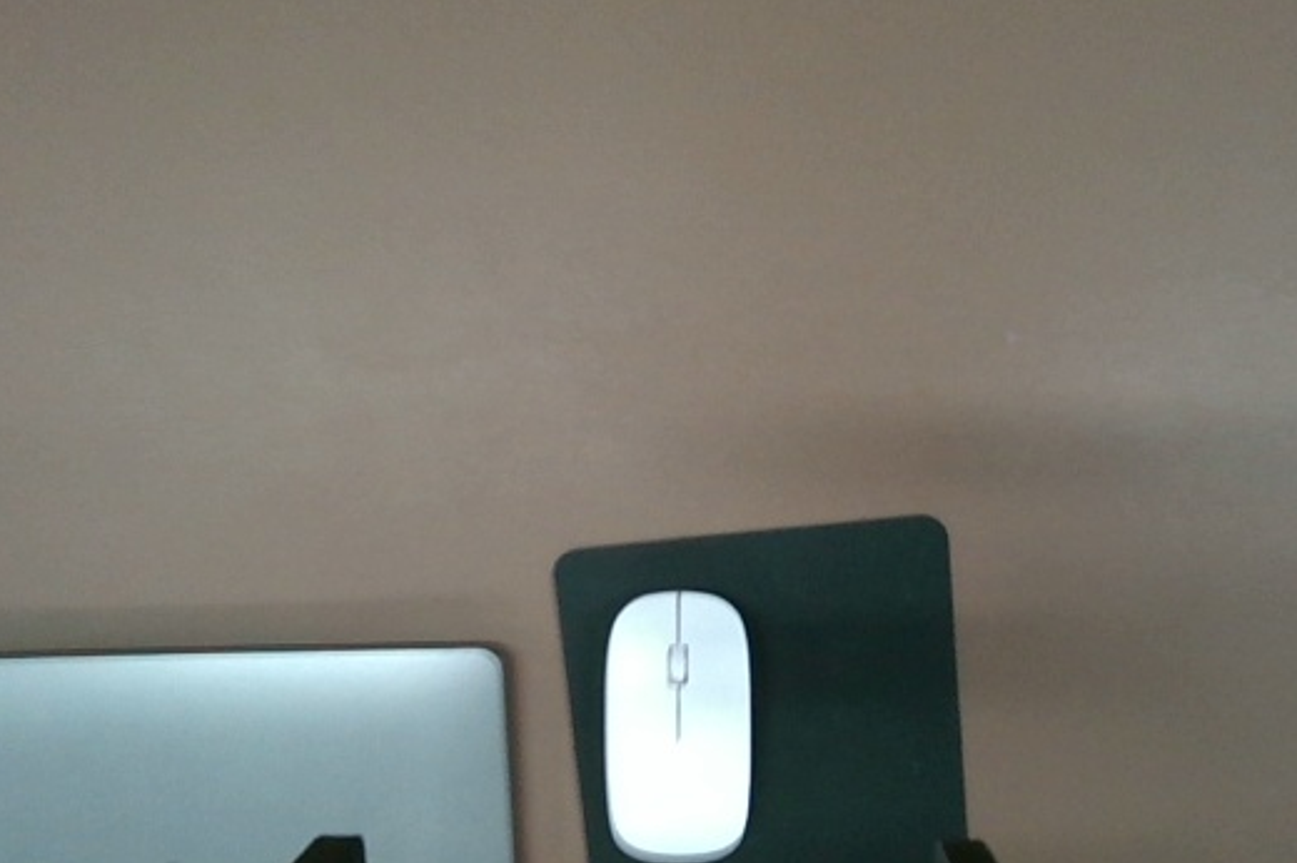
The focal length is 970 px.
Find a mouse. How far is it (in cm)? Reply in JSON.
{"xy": [679, 669], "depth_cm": 39.6}
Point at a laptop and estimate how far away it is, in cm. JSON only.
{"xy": [108, 801], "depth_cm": 40.2}
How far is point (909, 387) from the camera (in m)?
0.394
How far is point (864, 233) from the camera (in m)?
0.386
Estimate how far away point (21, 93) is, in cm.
37.5
